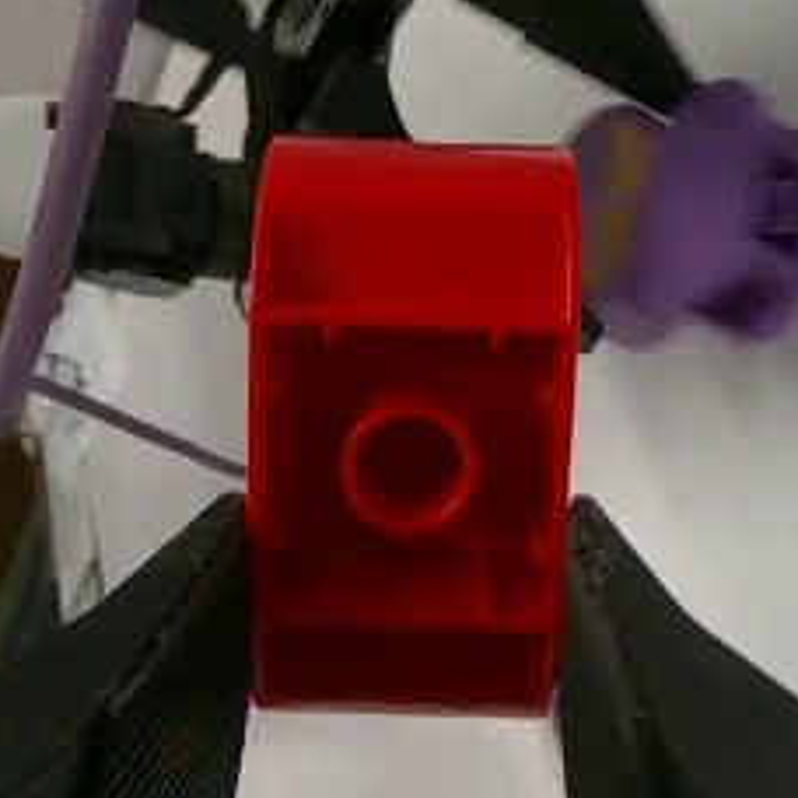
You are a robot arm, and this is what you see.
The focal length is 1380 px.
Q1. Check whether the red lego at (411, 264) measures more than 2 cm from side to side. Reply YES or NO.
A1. YES

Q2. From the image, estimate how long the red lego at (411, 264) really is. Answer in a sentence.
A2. That's around 6 cm.

